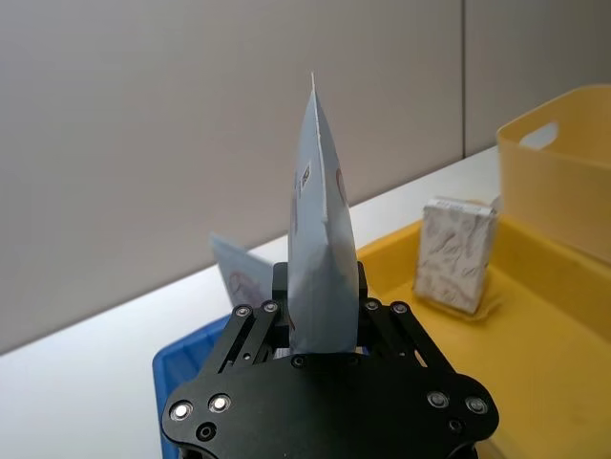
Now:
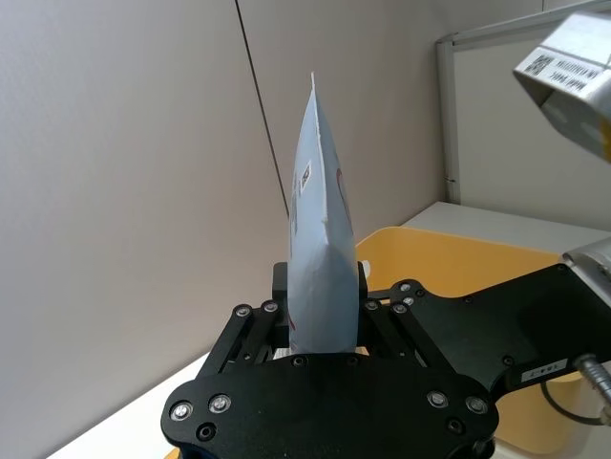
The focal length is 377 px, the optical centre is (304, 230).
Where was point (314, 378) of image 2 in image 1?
on the gripper
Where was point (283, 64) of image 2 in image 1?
out of view
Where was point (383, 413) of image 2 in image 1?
on the gripper
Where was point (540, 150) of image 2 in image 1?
out of view
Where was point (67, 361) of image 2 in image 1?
[253, 179]
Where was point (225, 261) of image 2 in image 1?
[393, 112]
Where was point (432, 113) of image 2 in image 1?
out of view
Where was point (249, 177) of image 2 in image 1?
[432, 18]
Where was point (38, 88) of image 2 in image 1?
out of view
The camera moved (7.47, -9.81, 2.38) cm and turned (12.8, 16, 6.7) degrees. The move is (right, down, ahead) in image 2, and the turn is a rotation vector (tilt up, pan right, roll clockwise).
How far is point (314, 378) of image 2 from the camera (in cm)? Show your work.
Match in image 1: it moves with the camera, so can't triangulate
Depth by eye ≈ 11.0 cm
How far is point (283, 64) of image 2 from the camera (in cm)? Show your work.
Match in image 1: out of view, so can't triangulate
Depth by eye ≈ 55.9 cm
